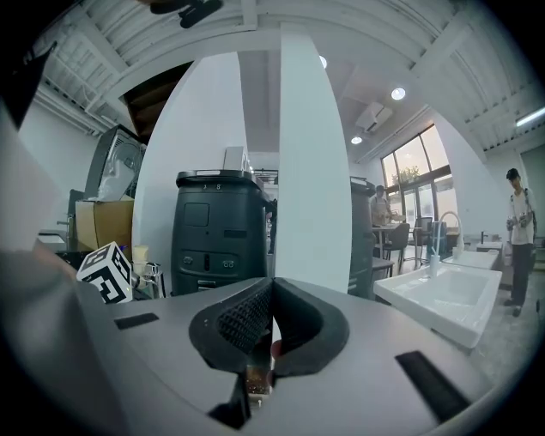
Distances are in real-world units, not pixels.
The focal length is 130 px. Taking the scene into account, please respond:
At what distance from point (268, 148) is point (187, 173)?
5.819 metres

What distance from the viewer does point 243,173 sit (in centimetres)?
64.5

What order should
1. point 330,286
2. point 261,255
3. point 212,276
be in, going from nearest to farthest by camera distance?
point 330,286, point 212,276, point 261,255

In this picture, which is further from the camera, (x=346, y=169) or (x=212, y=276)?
(x=212, y=276)

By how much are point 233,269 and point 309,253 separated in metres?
0.464

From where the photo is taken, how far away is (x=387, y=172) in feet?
13.850

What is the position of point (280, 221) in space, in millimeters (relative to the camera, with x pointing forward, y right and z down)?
(329, 20, 10)

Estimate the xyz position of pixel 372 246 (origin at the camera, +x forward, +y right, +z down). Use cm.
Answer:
(73.9, 67.0, 19.6)

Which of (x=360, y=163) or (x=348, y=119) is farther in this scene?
(x=360, y=163)

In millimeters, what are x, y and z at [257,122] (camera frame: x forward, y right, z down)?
(4241, -560, -3633)

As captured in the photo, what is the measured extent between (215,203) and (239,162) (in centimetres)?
137.3

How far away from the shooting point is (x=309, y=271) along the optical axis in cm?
32.3

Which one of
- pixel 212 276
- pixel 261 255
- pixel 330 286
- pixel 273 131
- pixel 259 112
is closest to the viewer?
pixel 330 286

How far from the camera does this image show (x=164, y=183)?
0.725 m

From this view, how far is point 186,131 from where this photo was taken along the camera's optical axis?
2.819 feet

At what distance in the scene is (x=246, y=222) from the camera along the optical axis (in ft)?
2.231

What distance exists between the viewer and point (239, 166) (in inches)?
70.48

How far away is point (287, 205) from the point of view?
0.331m

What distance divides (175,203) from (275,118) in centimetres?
490.4

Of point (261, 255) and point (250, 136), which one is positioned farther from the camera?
point (250, 136)

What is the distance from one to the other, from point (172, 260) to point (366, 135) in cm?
709.4

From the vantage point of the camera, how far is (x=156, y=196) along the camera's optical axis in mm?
669

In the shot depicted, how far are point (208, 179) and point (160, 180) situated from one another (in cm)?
40.7
